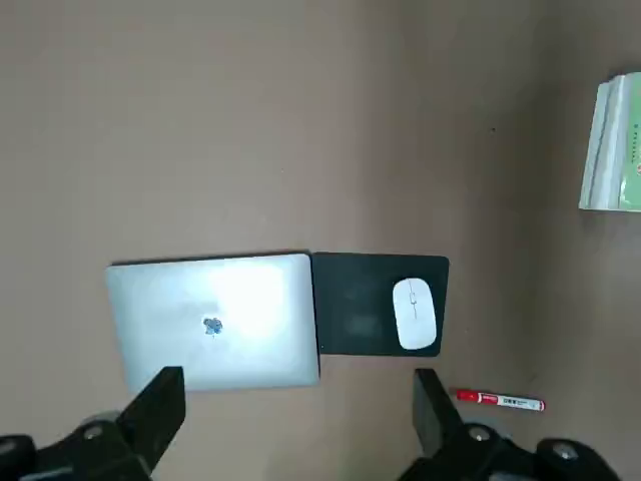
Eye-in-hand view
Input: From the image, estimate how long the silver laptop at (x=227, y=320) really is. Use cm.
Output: 30.3
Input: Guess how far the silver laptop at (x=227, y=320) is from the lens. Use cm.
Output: 58.7
